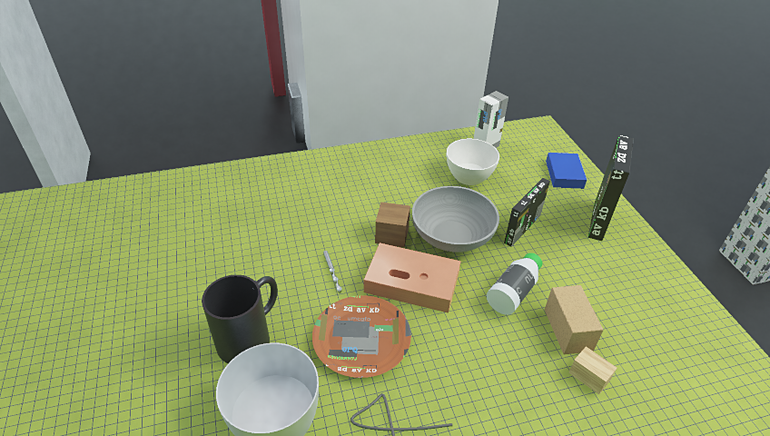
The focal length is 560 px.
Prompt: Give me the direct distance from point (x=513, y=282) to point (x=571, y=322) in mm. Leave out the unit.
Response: 99

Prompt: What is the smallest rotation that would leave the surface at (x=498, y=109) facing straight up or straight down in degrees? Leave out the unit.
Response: 90

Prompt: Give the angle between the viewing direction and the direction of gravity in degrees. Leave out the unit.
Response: 48

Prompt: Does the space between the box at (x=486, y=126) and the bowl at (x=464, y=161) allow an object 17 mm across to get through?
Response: yep

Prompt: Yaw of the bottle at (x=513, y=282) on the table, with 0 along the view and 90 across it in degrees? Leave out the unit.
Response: 37

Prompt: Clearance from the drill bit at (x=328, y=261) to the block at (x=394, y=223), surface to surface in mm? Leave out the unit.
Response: 80

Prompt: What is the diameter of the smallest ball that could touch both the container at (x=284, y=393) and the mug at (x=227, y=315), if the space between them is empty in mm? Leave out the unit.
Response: 22

